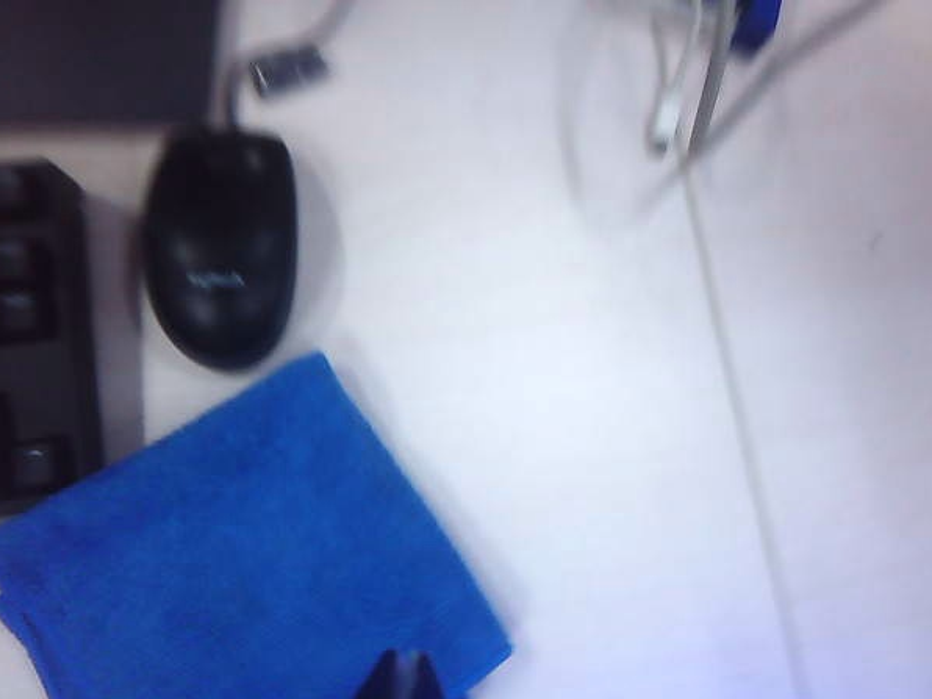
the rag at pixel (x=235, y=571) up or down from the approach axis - down
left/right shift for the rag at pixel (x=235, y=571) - left by 0.084 metres
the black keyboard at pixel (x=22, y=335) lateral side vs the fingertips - left
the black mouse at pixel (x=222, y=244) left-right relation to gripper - left
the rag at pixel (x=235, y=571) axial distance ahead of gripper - 0.138 metres
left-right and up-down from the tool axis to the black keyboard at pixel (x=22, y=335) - left by 0.160 metres, down by 0.036 metres
